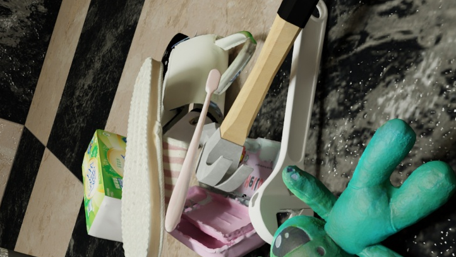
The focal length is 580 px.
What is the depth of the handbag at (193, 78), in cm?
74.9
